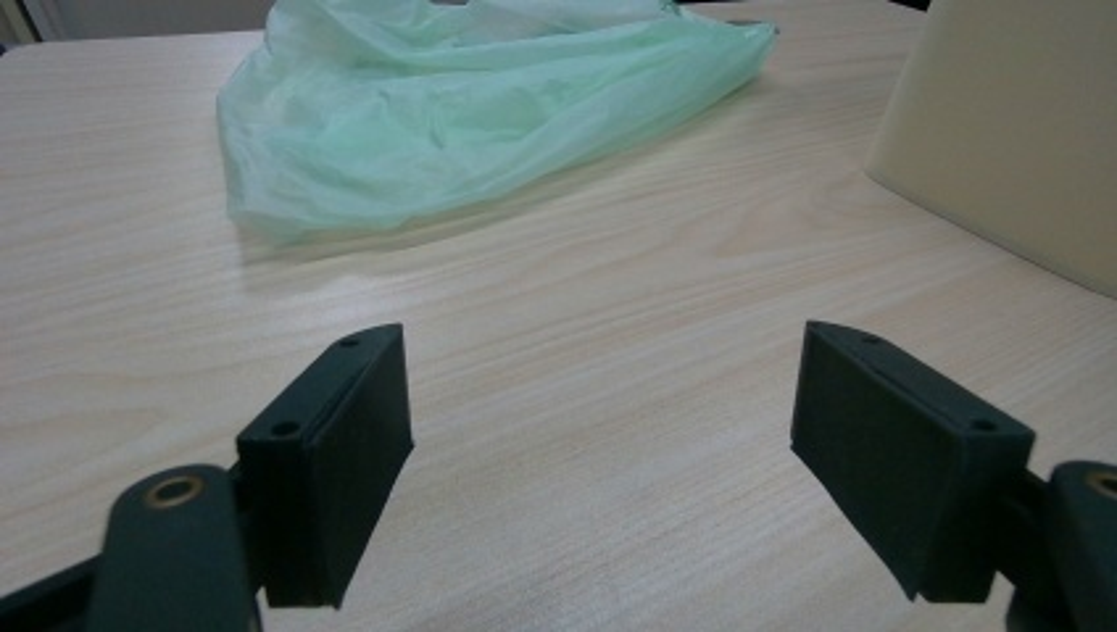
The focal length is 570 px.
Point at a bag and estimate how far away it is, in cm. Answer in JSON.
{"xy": [459, 106], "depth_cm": 28.8}
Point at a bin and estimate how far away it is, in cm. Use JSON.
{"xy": [1015, 146], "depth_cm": 24.4}
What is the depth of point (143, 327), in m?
0.185
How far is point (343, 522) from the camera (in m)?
0.074
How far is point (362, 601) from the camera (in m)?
0.128
